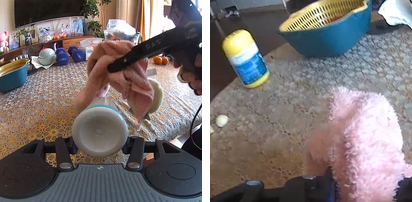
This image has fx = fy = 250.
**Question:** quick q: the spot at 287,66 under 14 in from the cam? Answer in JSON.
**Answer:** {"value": false}

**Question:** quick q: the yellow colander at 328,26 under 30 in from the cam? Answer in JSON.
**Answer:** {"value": true}

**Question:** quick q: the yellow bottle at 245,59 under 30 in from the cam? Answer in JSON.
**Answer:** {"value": true}

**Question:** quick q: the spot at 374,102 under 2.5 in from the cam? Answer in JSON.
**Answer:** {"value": false}

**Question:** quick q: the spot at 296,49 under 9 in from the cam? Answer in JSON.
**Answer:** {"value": false}

